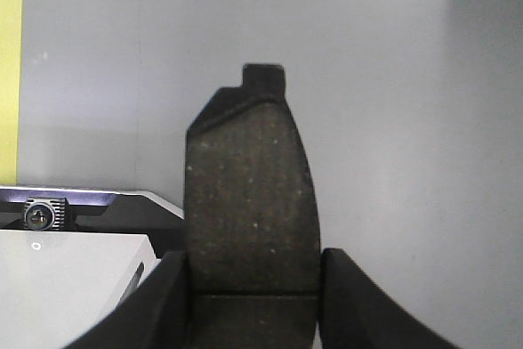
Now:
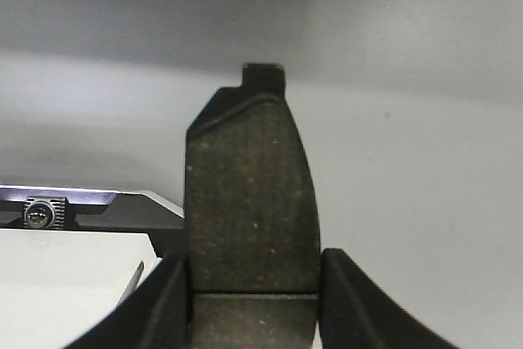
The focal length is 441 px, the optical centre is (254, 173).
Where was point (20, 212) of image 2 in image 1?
[20, 213]
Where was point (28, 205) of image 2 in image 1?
[27, 206]
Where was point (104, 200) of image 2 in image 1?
[104, 201]
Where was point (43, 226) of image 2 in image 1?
[42, 227]
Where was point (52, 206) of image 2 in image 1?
[52, 207]
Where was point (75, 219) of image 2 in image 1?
[74, 220]
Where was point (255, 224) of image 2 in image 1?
moved
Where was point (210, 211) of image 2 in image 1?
moved
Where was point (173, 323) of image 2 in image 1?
on the gripper
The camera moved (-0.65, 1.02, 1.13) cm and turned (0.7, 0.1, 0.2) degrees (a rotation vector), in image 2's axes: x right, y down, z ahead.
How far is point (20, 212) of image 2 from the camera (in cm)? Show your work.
Same point in image 1: (20, 213)
Lens distortion: small
With the camera's turn undone = (20, 213) rotated by (-0.7, -0.1, -0.2) degrees = (19, 219)
Parallax in y = 219 - 212 = 7 px, too small to triangulate
Depth by eye ≈ 77.5 cm
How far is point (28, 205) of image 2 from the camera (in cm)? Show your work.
Same point in image 1: (27, 206)
Lens distortion: small
With the camera's turn undone = (27, 206) rotated by (-0.7, -0.1, -0.2) degrees = (26, 212)
Parallax in y = 212 - 205 = 7 px, too small to triangulate
Depth by eye ≈ 77.6 cm
